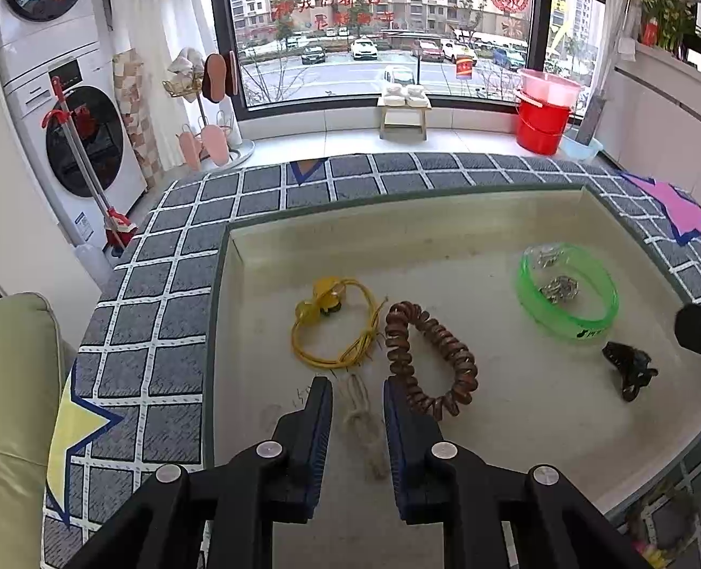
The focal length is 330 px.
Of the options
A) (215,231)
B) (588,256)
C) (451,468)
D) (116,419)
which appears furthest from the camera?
(215,231)

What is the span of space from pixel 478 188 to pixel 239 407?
8.24 inches

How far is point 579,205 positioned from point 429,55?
5.886 feet

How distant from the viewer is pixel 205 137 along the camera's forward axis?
54.69 inches

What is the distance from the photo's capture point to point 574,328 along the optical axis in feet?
0.514

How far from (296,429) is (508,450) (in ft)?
0.341

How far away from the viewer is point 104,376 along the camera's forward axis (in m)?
0.165

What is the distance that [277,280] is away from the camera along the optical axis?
0.681 feet

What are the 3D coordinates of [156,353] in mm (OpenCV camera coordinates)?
(-120, 41, 177)

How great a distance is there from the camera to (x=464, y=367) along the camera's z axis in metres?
0.142

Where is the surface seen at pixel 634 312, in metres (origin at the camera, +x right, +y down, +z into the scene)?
(0.203, 0.017, 0.173)

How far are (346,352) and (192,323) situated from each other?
0.102m

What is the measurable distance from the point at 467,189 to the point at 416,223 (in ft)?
0.154

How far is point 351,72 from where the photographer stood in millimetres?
1607

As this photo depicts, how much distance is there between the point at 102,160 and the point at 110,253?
44.9 centimetres

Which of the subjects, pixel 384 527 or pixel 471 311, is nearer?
pixel 384 527

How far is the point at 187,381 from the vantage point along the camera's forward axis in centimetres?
16.4

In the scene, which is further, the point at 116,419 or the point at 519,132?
the point at 519,132

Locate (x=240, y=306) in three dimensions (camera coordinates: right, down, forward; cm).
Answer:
(-6.7, 1.3, 19.4)

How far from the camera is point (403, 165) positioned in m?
0.304

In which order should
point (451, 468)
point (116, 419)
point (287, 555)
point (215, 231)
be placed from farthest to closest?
1. point (215, 231)
2. point (116, 419)
3. point (287, 555)
4. point (451, 468)

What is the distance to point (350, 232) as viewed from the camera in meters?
0.215

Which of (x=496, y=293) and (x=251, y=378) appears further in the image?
(x=496, y=293)
